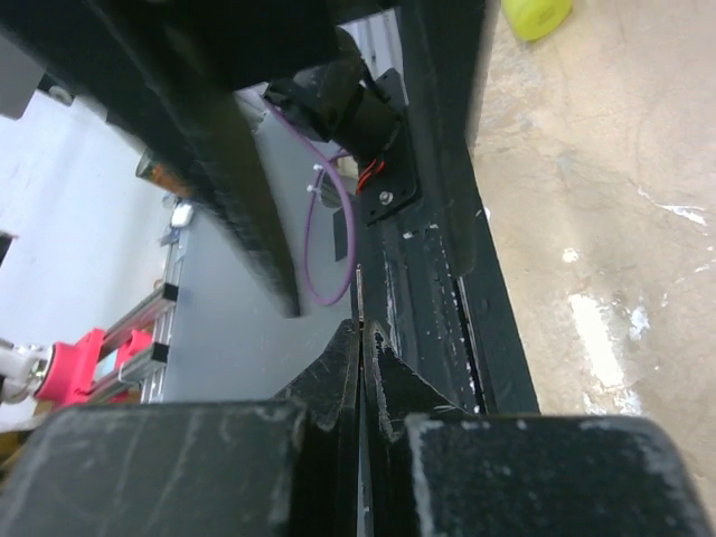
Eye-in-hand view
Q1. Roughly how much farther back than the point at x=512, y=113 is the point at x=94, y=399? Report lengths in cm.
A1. 43.3 centimetres

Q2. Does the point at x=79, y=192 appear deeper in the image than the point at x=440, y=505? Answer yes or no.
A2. yes

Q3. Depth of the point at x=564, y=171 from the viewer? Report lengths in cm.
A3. 32.4 centimetres

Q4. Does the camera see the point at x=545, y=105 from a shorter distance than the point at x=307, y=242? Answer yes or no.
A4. yes

